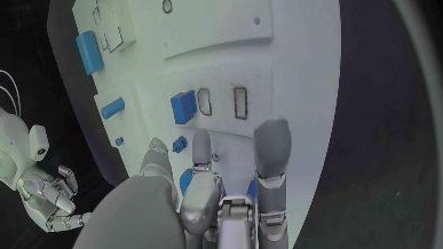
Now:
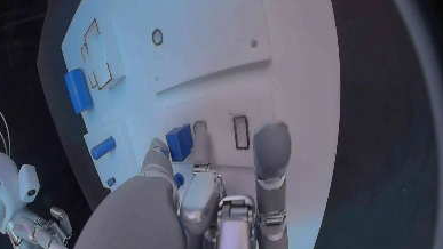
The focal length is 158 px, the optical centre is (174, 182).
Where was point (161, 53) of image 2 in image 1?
[171, 21]
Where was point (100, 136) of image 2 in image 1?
[109, 97]
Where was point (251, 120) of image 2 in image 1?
[250, 92]
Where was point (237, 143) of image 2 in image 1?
[236, 112]
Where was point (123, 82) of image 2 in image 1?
[133, 46]
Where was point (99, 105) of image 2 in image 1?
[109, 67]
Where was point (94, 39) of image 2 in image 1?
[106, 3]
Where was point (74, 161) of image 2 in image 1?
[84, 120]
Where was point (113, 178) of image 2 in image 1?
[122, 138]
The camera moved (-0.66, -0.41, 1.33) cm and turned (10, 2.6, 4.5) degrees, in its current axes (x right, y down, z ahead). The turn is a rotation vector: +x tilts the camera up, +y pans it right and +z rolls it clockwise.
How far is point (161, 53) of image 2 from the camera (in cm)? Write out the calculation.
In image 1: (171, 21)
Lens distortion: too large to triangulate
Estimated depth: about 12.5 cm
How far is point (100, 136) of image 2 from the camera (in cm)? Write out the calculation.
In image 1: (109, 97)
Lens distortion: too large to triangulate
Estimated depth: about 23.1 cm
